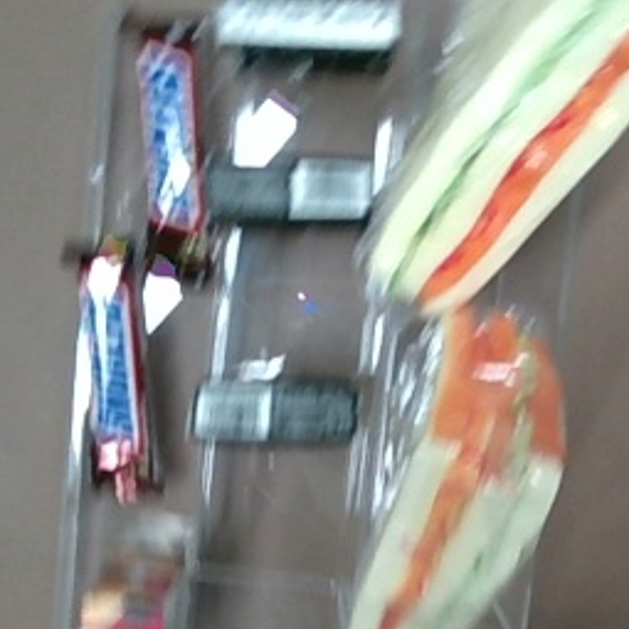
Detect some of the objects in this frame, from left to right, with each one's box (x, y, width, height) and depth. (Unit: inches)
blue red candy bar: [81, 242, 74, 259]; 20.1 in
blue red candy bar: [136, 20, 71, 251]; 19.8 in

